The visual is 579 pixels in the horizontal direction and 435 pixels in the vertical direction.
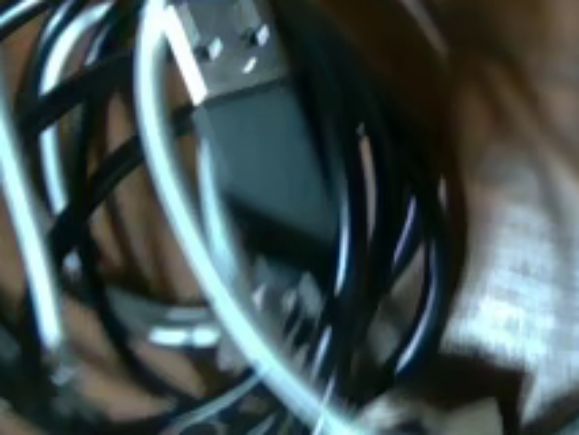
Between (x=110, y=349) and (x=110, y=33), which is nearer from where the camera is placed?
(x=110, y=33)

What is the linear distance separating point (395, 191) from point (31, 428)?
0.261 ft

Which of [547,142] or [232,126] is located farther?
[547,142]

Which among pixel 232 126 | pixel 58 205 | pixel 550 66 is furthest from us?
pixel 58 205

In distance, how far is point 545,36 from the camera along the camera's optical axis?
0.13m

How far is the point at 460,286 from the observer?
0.15 m

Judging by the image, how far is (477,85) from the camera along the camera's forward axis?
0.460 ft

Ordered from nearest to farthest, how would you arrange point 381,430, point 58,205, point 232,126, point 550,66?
point 232,126 < point 550,66 < point 381,430 < point 58,205

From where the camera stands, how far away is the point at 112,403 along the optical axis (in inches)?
8.08

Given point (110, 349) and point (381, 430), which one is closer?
point (381, 430)

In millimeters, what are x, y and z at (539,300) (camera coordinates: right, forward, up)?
(42, 143, -14)

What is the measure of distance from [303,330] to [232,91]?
0.107 ft

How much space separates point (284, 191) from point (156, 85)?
21 mm

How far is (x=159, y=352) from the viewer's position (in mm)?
193

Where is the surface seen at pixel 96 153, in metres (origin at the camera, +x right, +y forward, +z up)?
(-0.037, 0.184, 0.013)

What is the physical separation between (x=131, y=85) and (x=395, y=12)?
0.05m

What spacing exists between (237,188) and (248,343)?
1.9cm

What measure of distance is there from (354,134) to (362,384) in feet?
0.17

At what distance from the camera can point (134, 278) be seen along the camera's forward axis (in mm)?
192

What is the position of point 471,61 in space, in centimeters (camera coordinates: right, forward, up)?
(3.0, 14.0, 2.5)

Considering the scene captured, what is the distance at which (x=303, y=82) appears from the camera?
0.12 meters

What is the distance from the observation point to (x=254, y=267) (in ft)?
0.38

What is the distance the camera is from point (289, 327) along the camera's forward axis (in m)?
0.12
